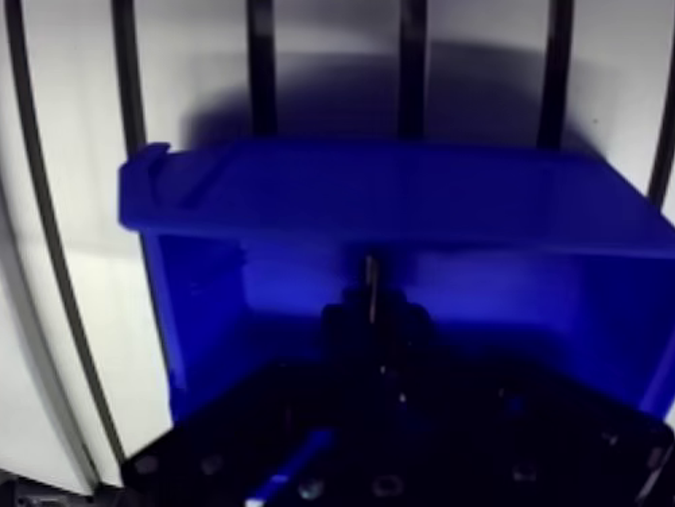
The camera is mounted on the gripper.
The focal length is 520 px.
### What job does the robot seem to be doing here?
It seems to be reaching into a bin, perhaps to pick up or drop off something.

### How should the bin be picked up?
Grip it firmly by its rim.

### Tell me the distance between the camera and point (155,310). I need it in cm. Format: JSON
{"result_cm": 21.9}

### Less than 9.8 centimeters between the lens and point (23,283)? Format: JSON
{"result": false}

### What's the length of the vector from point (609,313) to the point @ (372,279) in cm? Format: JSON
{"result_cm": 8.7}

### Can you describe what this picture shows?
A dark gripper, seen from above, reaches toward an open blue plastic bin that sits against a pale surface crossed by dark stripes.

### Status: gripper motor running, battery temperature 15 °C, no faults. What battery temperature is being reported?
The battery temperature is reported as 15 °C.

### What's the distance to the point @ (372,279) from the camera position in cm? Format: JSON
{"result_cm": 18.1}

